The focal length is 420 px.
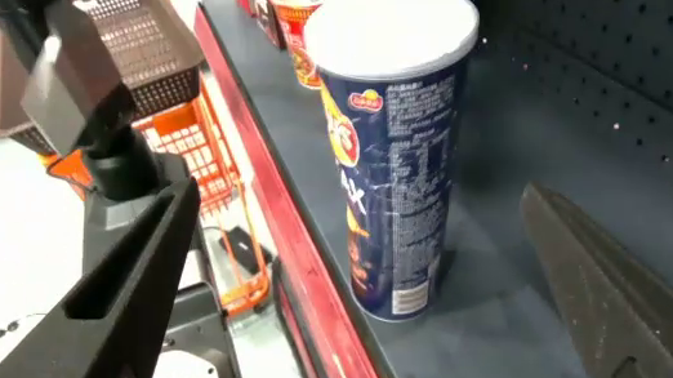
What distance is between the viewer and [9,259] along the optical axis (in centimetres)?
154.5

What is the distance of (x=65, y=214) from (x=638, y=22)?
6.121 ft

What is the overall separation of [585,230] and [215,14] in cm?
70.9

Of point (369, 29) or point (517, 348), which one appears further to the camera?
point (517, 348)

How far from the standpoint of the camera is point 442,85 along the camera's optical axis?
16.5 centimetres

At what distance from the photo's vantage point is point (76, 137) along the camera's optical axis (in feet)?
1.402

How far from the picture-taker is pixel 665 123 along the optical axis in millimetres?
351

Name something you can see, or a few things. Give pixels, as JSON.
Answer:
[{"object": "orange cart", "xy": [166, 125]}]

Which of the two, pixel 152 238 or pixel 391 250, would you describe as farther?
pixel 391 250

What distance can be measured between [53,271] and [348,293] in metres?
1.554

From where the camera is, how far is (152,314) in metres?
0.089

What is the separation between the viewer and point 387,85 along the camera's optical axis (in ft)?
0.526

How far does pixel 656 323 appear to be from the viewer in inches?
2.85

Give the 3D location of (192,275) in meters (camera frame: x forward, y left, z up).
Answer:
(0.480, 0.165, -0.100)

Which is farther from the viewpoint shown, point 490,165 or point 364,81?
point 490,165

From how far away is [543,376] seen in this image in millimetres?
263

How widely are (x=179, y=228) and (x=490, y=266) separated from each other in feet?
0.884

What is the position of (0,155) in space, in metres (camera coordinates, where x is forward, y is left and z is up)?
(1.982, 1.595, 0.159)
